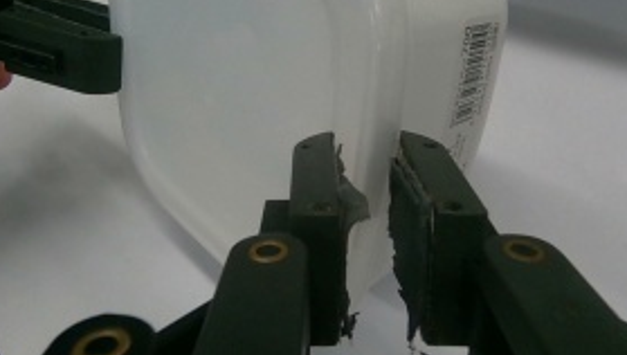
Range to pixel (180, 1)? The camera is 16.3 cm from pixel (180, 1).
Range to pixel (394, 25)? The camera is 9.4 cm from pixel (394, 25).
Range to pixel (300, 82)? The camera is 12.4 cm from pixel (300, 82).
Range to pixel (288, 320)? The camera is 5.7 cm from pixel (288, 320).
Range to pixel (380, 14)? The camera is 9.2 cm from pixel (380, 14).
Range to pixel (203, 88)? The camera is 17.0 cm from pixel (203, 88).
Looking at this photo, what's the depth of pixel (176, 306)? It's 21.8 cm away.
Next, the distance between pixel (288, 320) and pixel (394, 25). Just about 6.2 cm.
